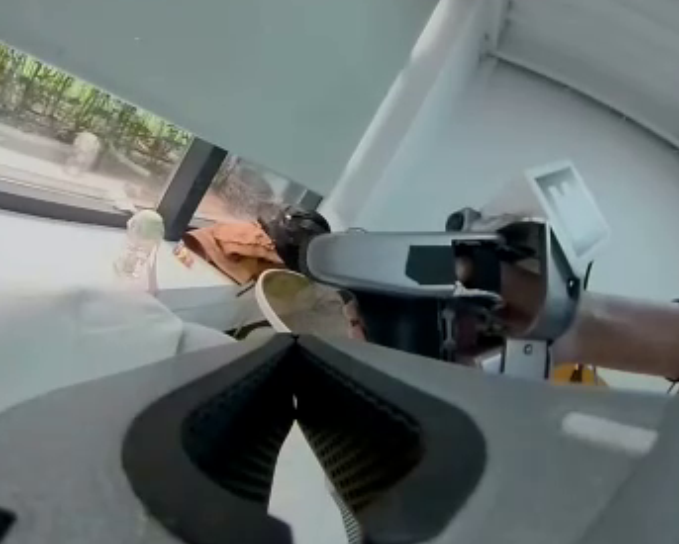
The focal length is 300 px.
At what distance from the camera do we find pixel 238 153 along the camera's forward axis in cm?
92.2

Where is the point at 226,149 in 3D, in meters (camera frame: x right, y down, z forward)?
(-0.369, -0.395, 0.870)

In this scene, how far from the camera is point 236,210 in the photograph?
4.795 ft

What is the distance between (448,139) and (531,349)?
8.993 feet

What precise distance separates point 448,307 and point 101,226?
985 mm

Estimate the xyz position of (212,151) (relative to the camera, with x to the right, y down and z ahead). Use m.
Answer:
(-0.421, -0.392, 0.873)

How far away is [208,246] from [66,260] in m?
0.527

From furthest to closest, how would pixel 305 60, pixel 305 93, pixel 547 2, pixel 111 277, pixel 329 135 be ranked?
pixel 547 2 → pixel 329 135 → pixel 305 93 → pixel 305 60 → pixel 111 277

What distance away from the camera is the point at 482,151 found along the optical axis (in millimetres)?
2398

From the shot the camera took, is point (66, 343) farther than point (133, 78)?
No

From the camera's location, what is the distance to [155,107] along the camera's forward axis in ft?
1.886

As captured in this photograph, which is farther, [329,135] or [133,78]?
[329,135]

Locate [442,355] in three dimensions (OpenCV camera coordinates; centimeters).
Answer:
(6.0, 5.0, 17.9)

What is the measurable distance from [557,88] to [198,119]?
3058mm

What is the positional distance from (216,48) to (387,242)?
31.27 inches

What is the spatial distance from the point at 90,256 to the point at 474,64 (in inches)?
117.01

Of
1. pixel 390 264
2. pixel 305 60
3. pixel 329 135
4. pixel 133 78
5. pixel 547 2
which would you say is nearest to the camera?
pixel 390 264

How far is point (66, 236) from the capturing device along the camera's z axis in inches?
23.79

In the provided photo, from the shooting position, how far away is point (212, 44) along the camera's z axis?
577 millimetres

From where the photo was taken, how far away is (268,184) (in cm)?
166.6

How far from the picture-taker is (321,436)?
108 mm

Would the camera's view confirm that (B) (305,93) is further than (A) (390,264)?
Yes

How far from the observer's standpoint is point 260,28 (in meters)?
0.652
